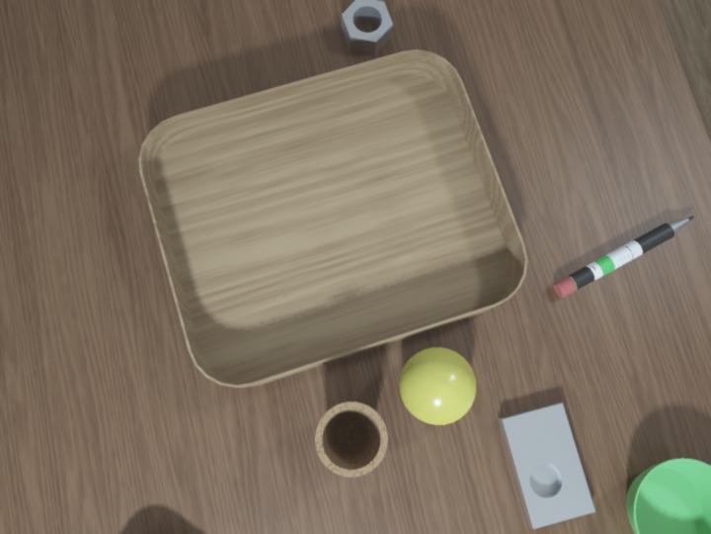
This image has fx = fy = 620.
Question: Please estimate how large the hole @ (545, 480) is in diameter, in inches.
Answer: 1.0 in

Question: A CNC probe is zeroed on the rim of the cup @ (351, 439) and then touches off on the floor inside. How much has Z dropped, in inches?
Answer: 2.5 in

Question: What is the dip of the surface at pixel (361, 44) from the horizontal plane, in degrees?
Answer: 89 deg

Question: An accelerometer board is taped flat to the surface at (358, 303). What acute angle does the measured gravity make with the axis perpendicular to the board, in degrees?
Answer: 0 deg

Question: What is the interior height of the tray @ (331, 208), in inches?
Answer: 1.5 in

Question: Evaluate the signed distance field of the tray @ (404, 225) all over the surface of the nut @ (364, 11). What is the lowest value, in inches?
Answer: 1.0 in

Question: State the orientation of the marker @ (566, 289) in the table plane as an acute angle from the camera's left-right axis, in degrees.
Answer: 28 deg

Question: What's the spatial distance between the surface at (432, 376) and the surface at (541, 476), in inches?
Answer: 5.0 in

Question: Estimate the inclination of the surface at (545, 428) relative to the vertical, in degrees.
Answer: 90 deg

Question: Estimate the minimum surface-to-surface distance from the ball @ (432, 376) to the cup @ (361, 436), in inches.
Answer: 1.0 in

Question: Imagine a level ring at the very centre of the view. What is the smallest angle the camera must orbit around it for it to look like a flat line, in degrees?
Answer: 79 deg

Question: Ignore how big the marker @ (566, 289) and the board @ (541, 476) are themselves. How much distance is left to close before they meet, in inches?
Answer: 3.3 in

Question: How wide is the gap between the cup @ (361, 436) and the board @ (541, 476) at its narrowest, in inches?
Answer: 3.8 in

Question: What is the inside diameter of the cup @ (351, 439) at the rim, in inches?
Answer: 1.5 in

